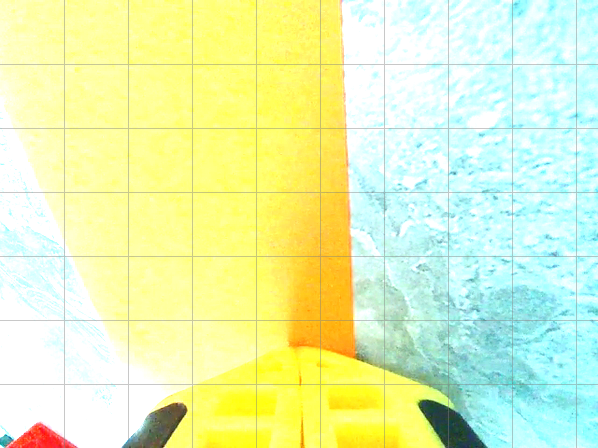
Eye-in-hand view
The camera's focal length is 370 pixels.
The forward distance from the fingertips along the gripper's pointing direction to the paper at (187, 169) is 0.3 inches.
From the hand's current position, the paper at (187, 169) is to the left.
